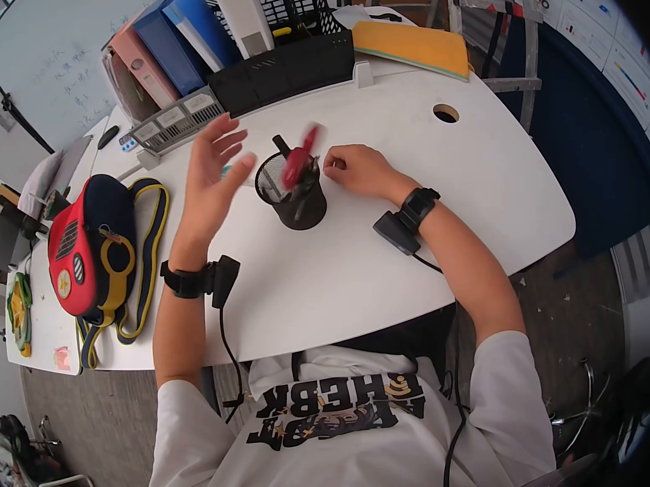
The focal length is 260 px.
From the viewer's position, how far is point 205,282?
0.980 feet

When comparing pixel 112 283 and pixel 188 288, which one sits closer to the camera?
pixel 188 288

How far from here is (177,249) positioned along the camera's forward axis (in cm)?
25.3

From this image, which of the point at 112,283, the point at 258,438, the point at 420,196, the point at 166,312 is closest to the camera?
the point at 258,438

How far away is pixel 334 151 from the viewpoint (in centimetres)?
37.9

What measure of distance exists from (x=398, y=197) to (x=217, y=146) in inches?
9.67

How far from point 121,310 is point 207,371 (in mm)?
225

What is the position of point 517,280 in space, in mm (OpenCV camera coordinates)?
(926, 178, 967)

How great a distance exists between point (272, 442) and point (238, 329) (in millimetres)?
184

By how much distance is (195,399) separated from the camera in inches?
9.98

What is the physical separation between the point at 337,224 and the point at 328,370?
0.229 meters

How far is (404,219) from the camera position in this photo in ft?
1.140

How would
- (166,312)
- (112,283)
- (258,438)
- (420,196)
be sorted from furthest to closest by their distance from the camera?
(112,283)
(420,196)
(166,312)
(258,438)

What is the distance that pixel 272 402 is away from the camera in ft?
1.088

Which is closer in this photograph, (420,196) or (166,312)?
(166,312)

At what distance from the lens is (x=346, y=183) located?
37.6 cm

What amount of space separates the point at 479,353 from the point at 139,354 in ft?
1.865

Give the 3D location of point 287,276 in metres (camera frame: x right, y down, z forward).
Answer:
(-0.056, 0.049, 0.383)

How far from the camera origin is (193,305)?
0.287 metres

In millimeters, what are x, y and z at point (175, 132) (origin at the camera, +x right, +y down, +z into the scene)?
(-345, -261, 486)

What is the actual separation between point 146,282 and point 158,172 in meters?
0.266

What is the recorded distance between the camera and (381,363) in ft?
1.178
